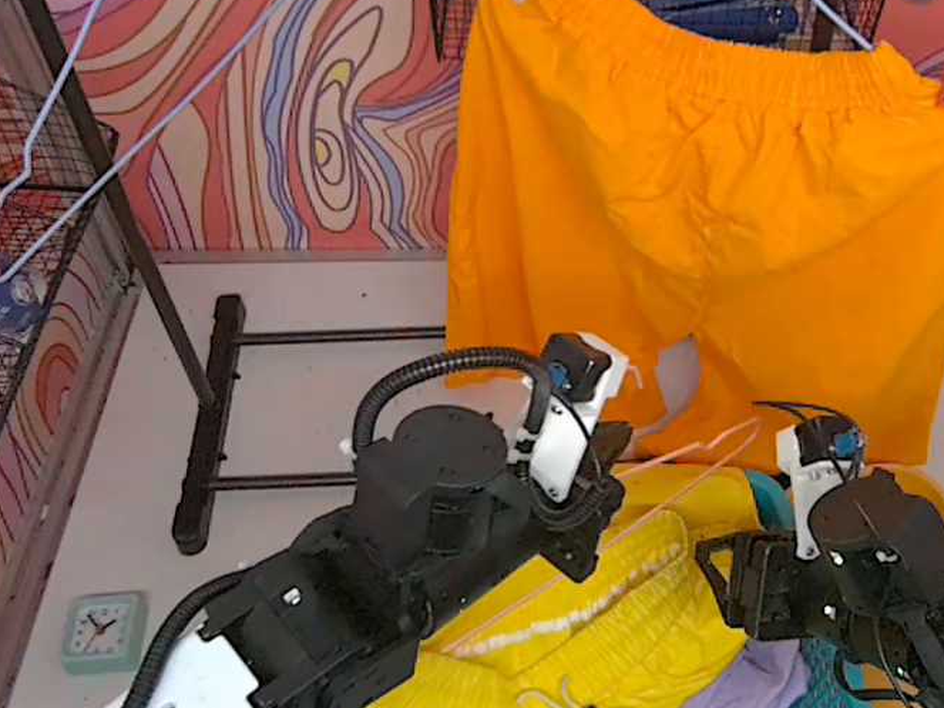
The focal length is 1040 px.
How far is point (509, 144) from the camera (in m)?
0.89
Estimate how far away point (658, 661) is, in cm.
80.1
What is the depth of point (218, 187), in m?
1.19
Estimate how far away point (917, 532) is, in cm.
55.8
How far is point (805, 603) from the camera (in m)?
0.67
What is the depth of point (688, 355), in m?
1.05
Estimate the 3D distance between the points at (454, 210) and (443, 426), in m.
0.46
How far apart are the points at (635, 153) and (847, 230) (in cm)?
16.6
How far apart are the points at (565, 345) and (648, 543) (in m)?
0.31
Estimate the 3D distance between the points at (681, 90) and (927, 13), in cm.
41.8
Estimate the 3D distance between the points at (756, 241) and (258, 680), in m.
0.48
